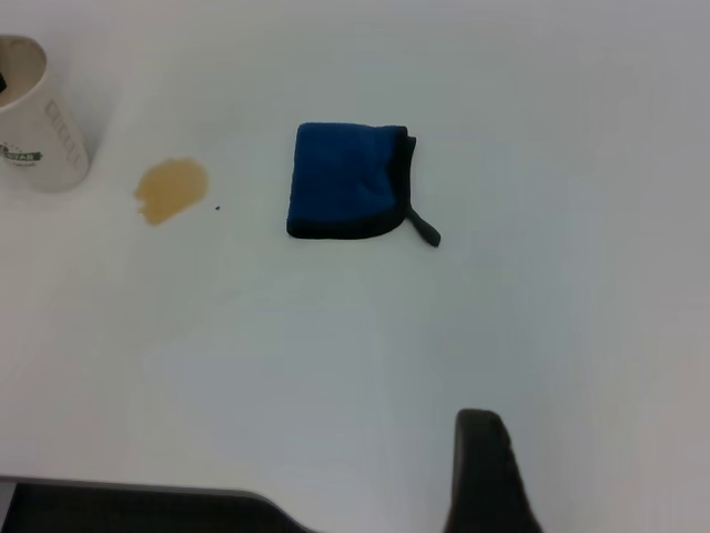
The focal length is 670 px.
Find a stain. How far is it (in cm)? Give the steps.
Position in the image: (173, 189)
Edge pixels: (140, 204), (205, 167)
Span in the image = sqrt((205 - 140)^2 + (204 - 167)^2) = 75 px
Physical span ≈ 6.6 cm
Depth = focal length * physical span / span in the image = 670 * 6.6 / 75 = 59.0 cm
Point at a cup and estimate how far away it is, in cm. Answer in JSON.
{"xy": [39, 144], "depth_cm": 55.2}
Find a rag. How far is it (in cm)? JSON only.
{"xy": [345, 179], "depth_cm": 59.7}
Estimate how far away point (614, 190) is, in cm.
58.6
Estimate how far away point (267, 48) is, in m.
0.70
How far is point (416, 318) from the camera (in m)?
0.53
